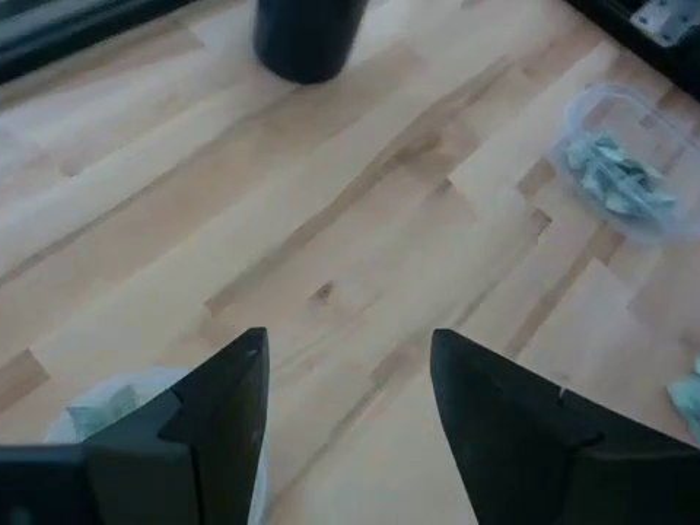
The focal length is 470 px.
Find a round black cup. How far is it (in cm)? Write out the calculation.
Pixel: (306, 28)
Opposite edges: (254, 42), (353, 42)
Span in pixels = 353 − 254 = 99 px
True span ≈ 8.3 cm
Distance from the camera = focal length × true span / span in pixels = 470 × 8.3 / 99 = 39.4 cm
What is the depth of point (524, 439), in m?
0.069
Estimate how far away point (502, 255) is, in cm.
37.2
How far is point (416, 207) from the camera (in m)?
0.376
